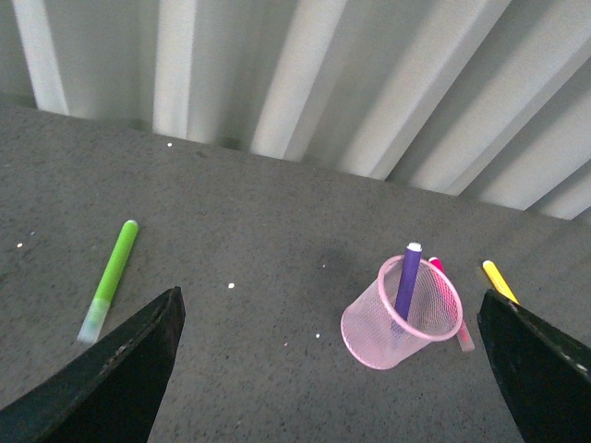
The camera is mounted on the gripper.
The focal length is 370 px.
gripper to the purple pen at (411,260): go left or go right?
Right
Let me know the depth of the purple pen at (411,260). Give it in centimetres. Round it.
36 cm
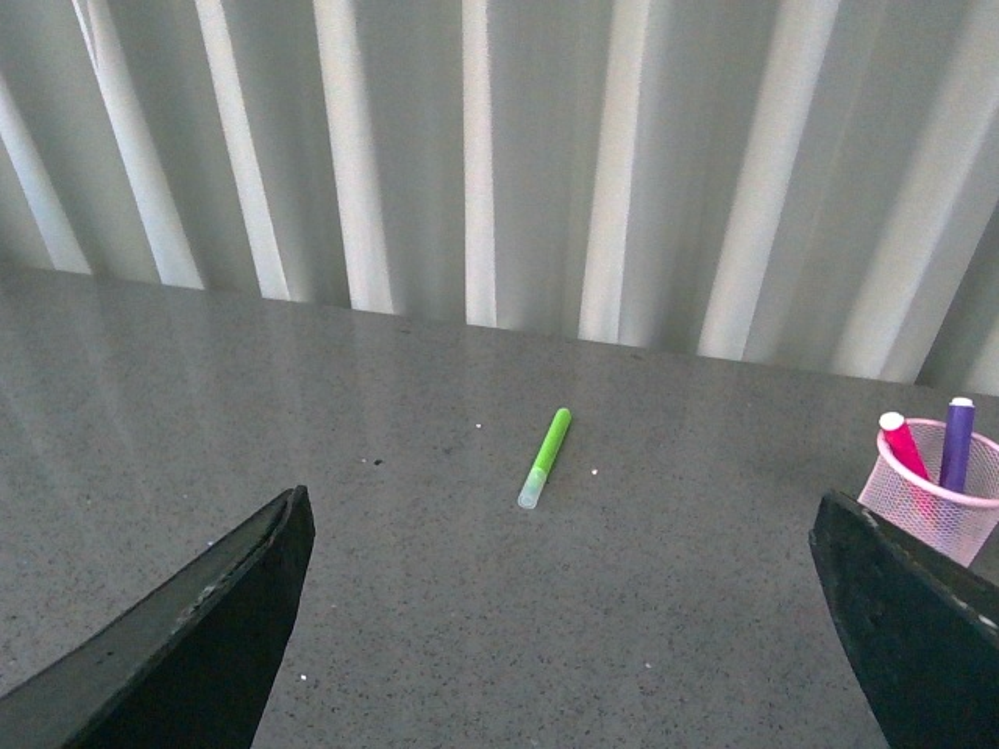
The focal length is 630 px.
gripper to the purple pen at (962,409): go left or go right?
Right
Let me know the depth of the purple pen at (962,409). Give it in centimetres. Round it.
42 cm
